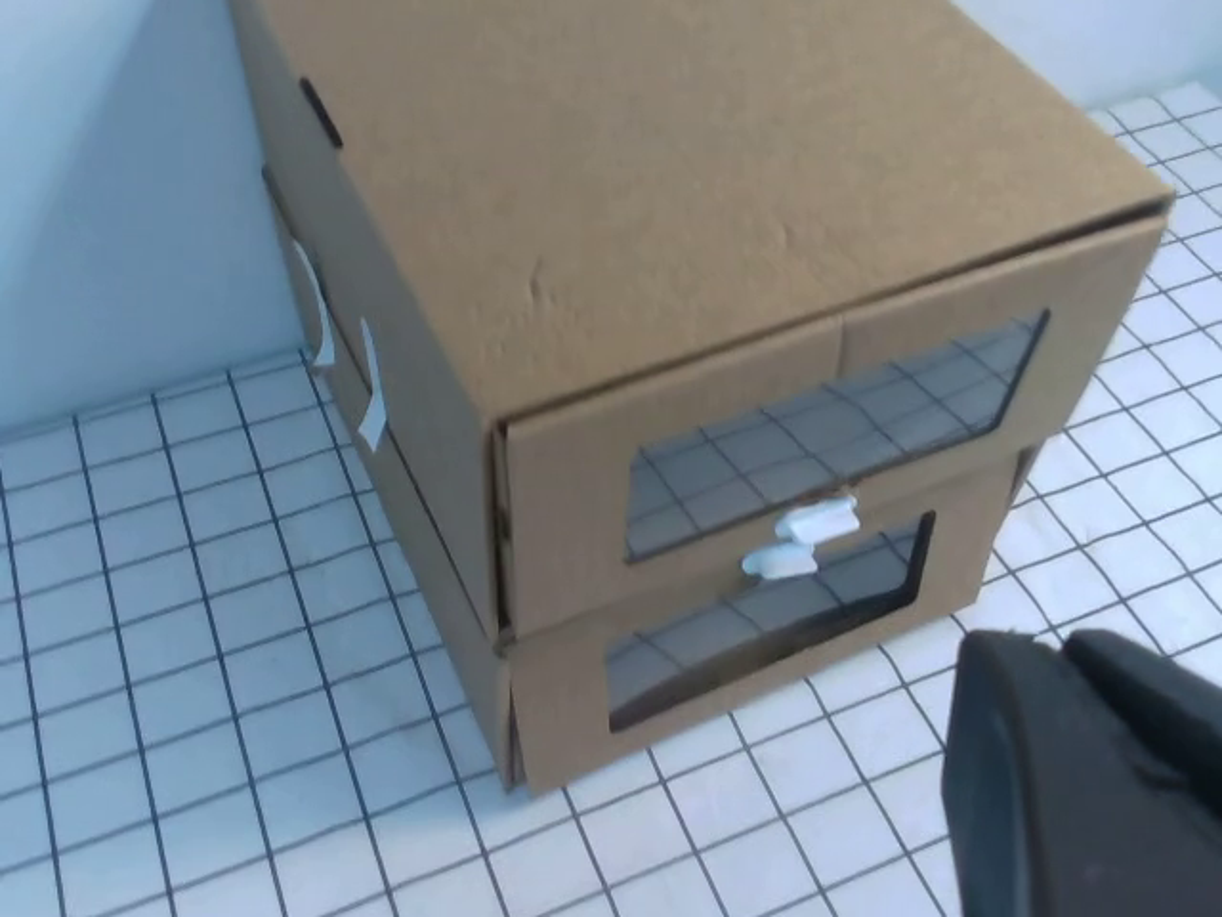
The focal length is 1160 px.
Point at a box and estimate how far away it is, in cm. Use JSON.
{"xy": [621, 234], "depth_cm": 42.3}
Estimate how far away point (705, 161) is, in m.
0.45
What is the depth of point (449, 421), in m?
0.41
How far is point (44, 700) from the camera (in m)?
0.62
